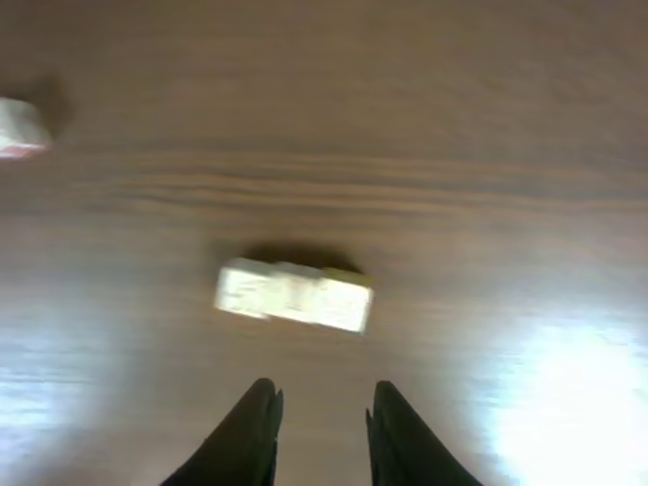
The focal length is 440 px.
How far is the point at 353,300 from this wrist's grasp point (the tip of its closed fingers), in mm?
189

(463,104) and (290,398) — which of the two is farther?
(290,398)

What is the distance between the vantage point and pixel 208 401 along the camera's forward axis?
33.3 cm

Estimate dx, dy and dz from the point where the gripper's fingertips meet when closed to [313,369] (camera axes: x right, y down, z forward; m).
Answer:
(-0.007, 0.058, 0.227)

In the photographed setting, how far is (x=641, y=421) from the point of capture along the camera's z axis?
0.311 m

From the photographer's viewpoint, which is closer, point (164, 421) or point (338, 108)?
point (338, 108)

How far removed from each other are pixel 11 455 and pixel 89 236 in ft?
0.666

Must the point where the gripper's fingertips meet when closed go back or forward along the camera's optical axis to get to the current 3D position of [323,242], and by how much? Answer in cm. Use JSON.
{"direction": "forward", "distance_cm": 20.9}

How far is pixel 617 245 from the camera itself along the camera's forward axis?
290mm

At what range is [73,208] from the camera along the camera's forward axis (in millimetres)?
313

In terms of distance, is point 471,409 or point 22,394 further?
point 22,394

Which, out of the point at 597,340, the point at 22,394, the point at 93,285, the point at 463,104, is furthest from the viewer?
the point at 22,394

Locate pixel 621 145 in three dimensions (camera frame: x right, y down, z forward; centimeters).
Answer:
(19.1, -6.3, 27.9)

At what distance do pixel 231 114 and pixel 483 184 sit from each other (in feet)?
0.573

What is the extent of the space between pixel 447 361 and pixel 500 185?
0.128 meters

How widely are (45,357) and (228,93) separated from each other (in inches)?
9.72

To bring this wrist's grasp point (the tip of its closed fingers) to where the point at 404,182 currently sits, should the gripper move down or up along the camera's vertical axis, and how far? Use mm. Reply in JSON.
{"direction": "up", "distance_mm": 75}

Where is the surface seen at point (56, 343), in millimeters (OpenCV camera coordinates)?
(-206, 77, 334)

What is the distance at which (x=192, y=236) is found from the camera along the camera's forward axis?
0.311 m

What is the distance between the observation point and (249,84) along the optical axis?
0.290 m

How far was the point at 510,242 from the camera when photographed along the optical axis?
0.967 ft

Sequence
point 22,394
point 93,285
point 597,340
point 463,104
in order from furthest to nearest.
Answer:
point 22,394, point 93,285, point 597,340, point 463,104

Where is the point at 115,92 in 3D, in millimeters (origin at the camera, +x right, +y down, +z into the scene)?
(-143, -103, 297)

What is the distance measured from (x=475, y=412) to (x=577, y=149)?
195mm

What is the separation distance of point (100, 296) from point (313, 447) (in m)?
0.197

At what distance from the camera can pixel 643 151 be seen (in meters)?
0.279

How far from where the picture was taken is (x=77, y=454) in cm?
35.1
